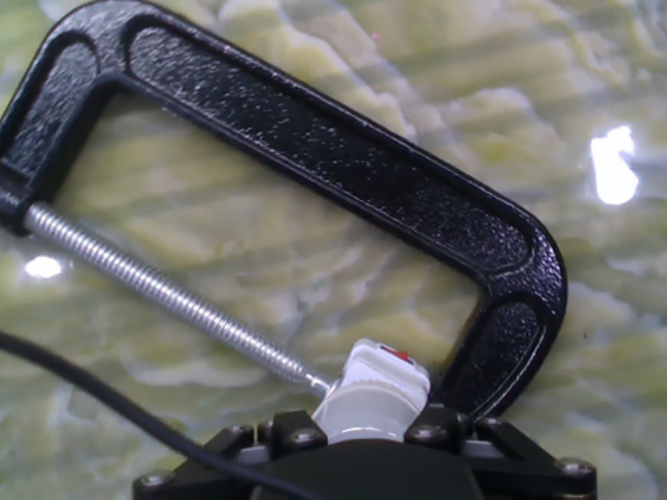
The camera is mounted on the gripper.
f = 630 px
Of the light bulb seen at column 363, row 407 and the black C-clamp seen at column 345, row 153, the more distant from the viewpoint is the black C-clamp.
